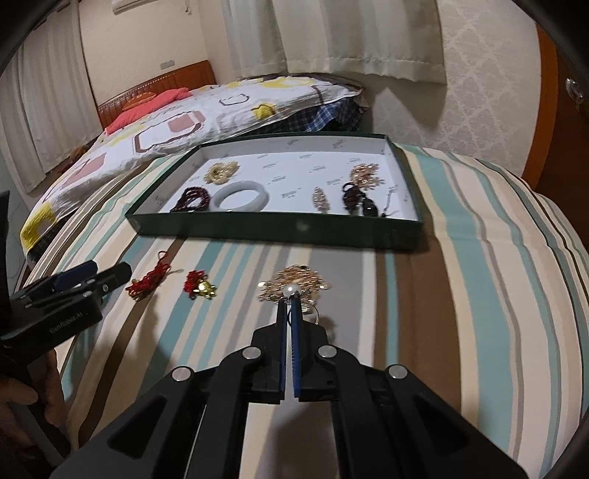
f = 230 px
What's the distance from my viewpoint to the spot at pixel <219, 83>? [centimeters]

I'd say 195.7 cm.

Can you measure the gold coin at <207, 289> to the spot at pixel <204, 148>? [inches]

12.1 in

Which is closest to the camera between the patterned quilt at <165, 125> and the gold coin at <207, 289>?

The gold coin is the nearer one.

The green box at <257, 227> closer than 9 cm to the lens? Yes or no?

No

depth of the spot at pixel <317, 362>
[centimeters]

Looks like 7.6 cm.

